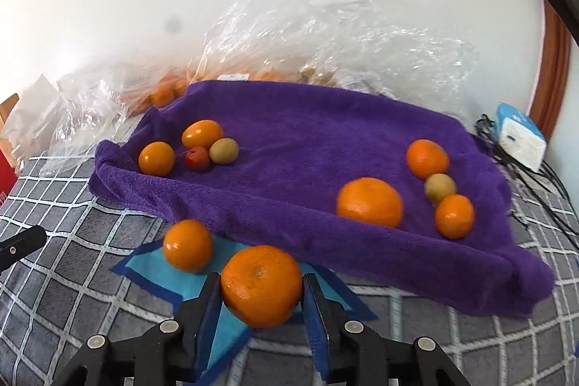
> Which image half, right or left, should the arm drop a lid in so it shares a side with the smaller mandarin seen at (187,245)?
Left.
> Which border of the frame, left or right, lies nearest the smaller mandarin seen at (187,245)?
Left.
